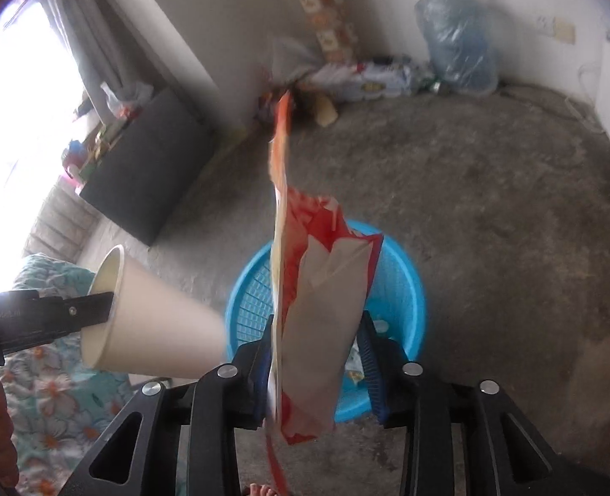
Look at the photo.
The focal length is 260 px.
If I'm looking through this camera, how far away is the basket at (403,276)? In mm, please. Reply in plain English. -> The depth is 278 mm.
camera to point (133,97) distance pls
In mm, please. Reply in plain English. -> I'd say 847 mm.
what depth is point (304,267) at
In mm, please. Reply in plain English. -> 94 mm.
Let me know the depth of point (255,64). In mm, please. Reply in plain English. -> Maybe 932 mm.
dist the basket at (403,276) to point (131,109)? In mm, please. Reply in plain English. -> I get 1228 mm.
